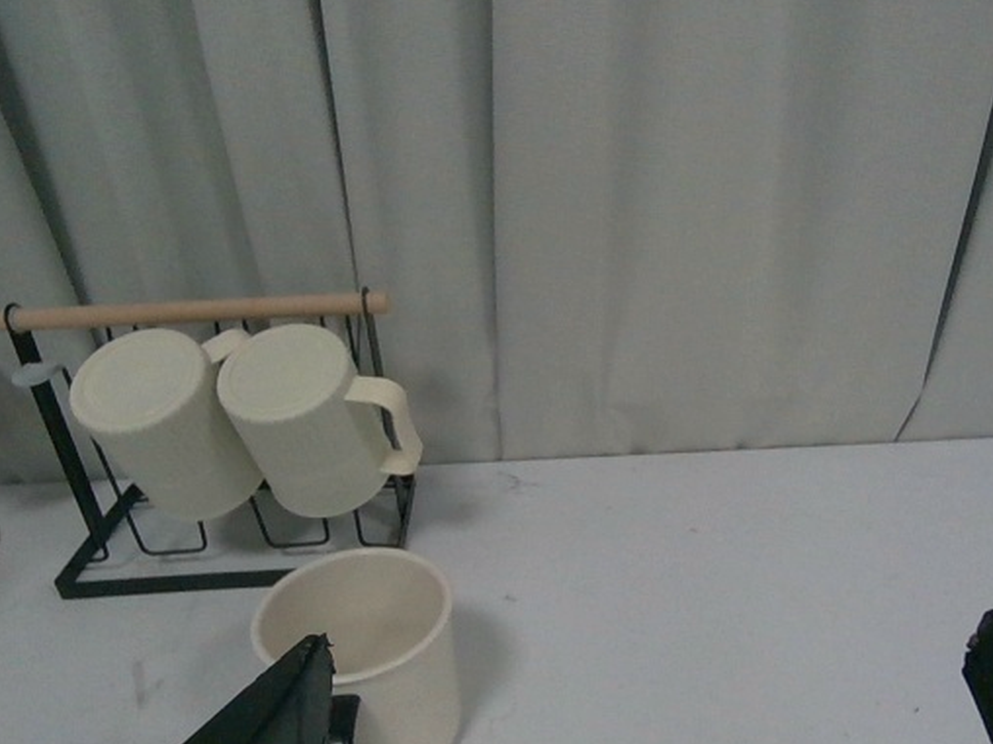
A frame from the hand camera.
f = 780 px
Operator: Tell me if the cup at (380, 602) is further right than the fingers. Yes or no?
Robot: no
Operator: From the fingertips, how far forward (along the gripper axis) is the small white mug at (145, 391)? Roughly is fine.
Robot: around 31 cm
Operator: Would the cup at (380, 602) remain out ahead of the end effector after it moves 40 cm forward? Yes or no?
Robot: no
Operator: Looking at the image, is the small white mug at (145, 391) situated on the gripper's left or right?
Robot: left
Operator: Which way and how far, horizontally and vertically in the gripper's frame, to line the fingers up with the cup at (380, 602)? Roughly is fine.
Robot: 11 cm to the left, 21 cm down
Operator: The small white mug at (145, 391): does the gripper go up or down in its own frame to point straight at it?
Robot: down
